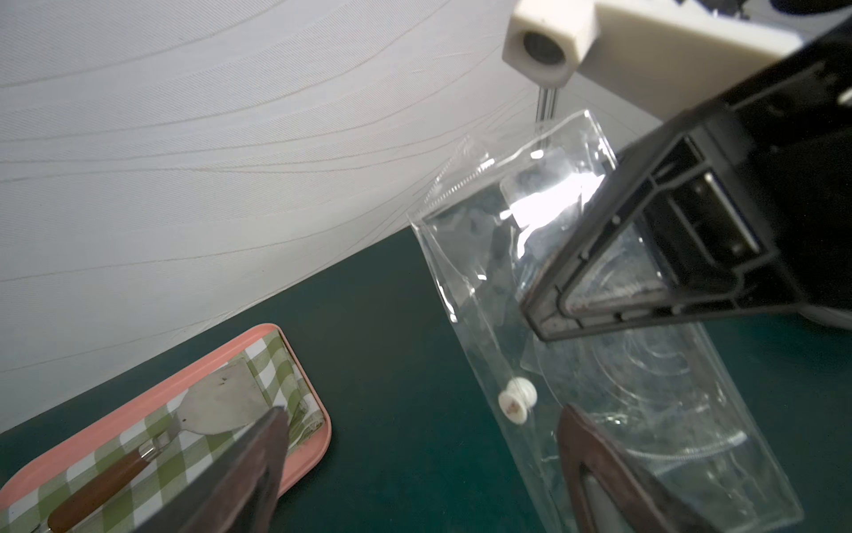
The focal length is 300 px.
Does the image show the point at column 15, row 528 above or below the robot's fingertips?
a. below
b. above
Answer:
a.
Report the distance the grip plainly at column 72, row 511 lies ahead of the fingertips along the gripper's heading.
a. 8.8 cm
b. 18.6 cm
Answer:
a.
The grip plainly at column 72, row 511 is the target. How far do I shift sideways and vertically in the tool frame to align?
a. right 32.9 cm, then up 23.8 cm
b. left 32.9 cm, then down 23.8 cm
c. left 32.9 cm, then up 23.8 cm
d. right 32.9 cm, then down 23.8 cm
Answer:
b.
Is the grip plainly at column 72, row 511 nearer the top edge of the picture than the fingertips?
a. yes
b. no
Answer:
b.
